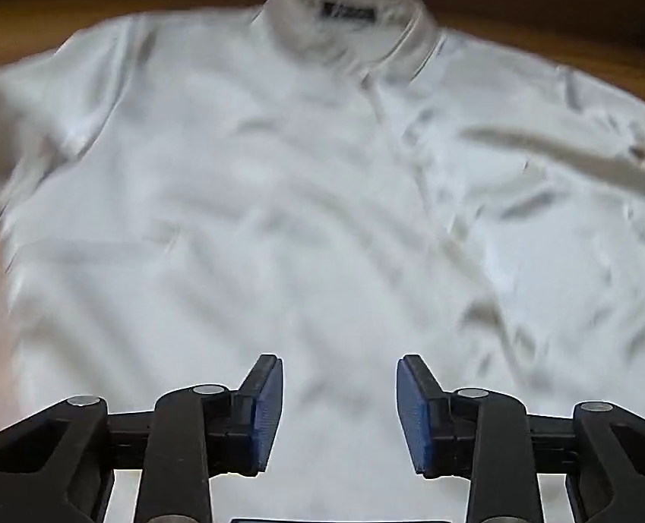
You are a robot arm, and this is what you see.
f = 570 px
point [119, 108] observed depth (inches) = 13.6
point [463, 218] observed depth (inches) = 13.9
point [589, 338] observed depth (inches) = 12.3
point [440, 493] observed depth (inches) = 9.4
